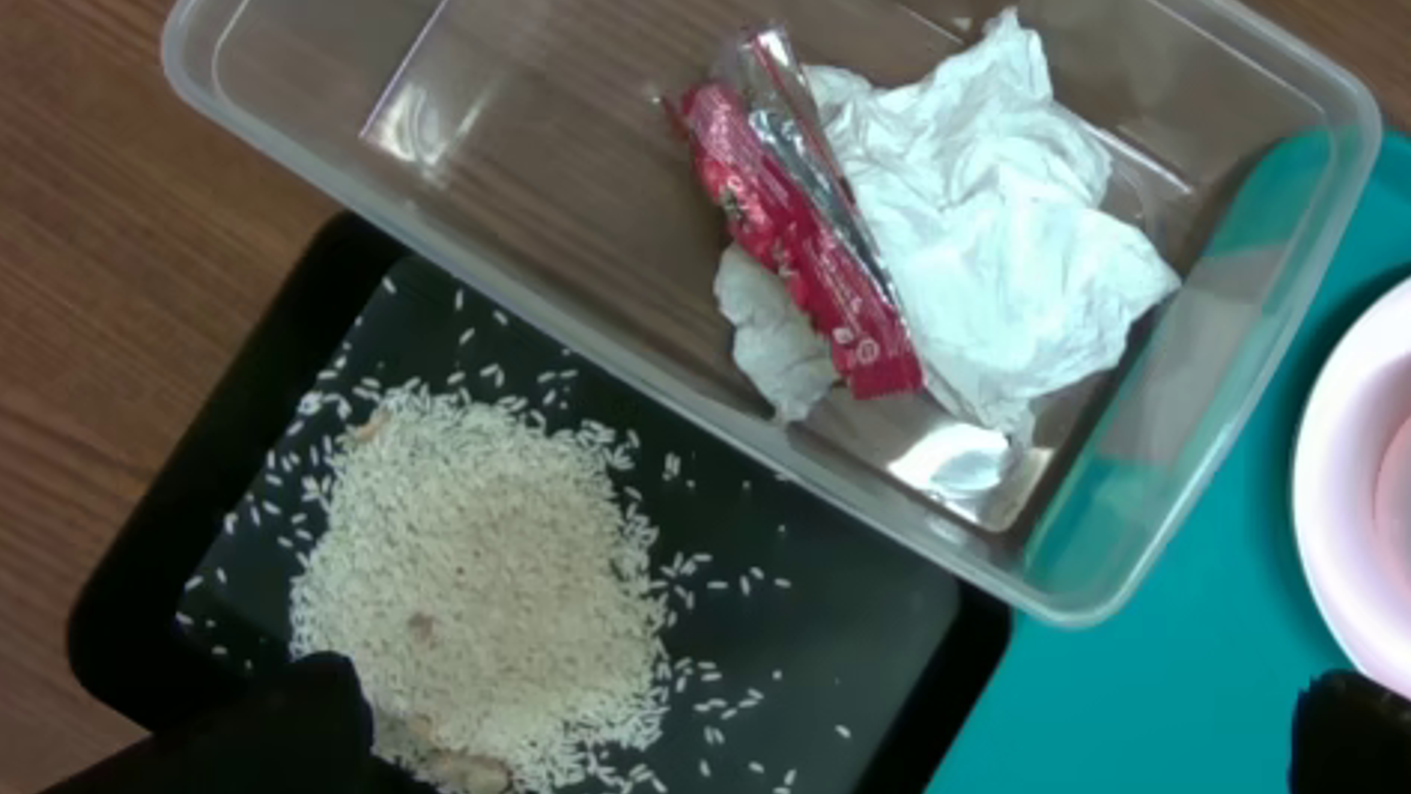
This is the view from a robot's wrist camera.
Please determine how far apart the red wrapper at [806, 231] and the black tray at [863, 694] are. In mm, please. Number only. 172
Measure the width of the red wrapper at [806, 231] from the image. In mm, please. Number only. 41
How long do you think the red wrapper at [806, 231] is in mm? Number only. 124
